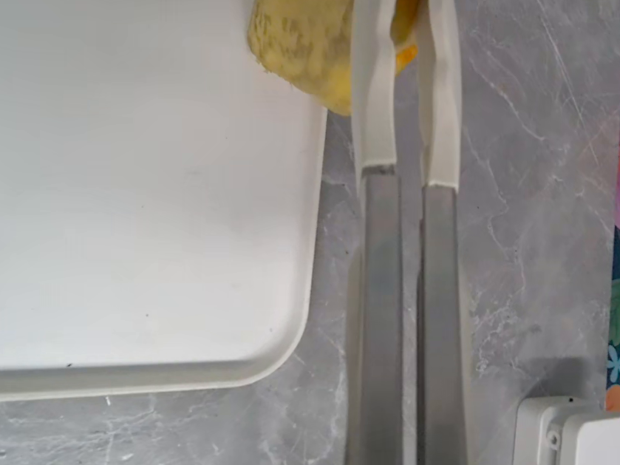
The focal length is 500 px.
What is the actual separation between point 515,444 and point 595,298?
13.1cm

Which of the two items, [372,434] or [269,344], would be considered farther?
[269,344]

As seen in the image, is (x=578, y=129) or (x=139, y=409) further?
(x=578, y=129)

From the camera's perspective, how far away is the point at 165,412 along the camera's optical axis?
25.4cm

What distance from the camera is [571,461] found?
29.2cm

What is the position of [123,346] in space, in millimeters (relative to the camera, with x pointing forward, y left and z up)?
(246, 81, -49)

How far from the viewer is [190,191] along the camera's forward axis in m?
0.254

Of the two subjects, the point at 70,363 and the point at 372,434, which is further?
the point at 70,363

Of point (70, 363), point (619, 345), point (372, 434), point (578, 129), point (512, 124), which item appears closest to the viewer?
point (372, 434)

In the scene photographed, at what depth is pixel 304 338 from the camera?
0.918 ft

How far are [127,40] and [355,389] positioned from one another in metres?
0.210

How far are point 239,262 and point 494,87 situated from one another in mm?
206

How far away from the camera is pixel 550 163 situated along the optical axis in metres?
0.351

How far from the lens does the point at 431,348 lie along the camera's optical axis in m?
0.081

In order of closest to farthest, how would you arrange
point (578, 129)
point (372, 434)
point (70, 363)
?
point (372, 434) < point (70, 363) < point (578, 129)

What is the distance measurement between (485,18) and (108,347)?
0.291 meters

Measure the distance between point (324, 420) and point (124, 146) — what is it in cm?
16.8

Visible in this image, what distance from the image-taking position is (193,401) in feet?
0.849

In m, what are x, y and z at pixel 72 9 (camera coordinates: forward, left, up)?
(0.236, 0.097, 0.088)

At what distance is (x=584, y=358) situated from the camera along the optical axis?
36.7 cm

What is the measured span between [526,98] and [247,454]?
284 mm

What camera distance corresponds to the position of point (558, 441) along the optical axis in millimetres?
308

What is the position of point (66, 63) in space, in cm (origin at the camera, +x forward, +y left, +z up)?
(23.5, 9.9, 6.7)
